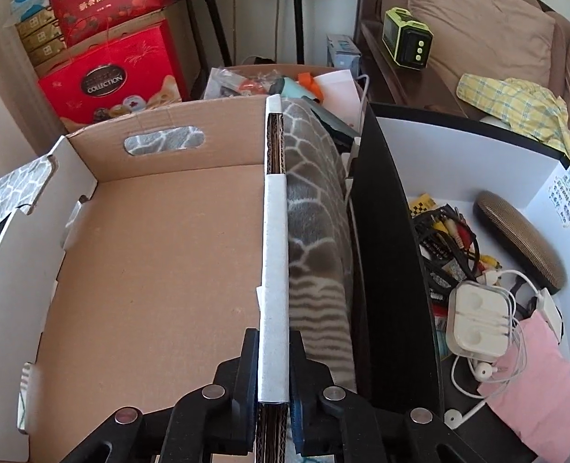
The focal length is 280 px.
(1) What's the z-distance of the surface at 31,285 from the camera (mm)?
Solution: 139 mm from the camera.
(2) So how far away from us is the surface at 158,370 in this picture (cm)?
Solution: 13.0 cm from the camera.
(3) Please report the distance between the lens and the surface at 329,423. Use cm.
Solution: 6.2 cm or so.
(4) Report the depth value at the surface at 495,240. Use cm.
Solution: I'd estimate 26.1 cm.
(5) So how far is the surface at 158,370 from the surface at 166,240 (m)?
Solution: Just about 0.085 m.
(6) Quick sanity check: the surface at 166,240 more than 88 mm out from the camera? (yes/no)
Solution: Yes
